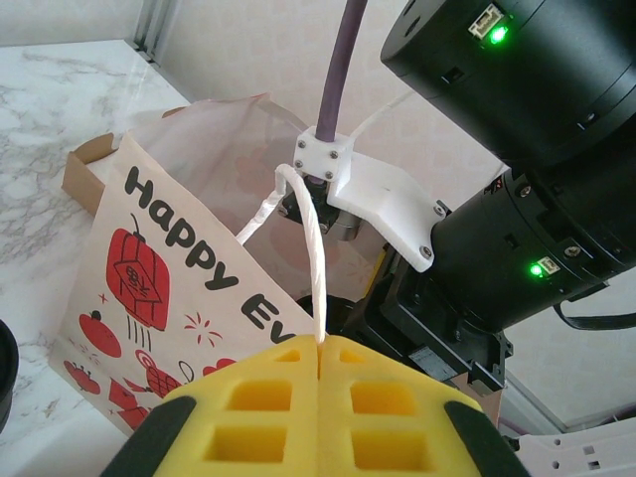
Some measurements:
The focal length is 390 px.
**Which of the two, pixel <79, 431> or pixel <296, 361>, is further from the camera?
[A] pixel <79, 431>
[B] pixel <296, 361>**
A

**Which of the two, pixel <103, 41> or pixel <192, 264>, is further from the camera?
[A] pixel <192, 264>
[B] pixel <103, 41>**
B

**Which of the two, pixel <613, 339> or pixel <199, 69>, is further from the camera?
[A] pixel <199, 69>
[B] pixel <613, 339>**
A

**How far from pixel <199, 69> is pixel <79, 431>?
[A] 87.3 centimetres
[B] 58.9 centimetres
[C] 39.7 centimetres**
B

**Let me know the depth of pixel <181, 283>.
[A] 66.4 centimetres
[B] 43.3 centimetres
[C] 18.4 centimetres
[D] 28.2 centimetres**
C

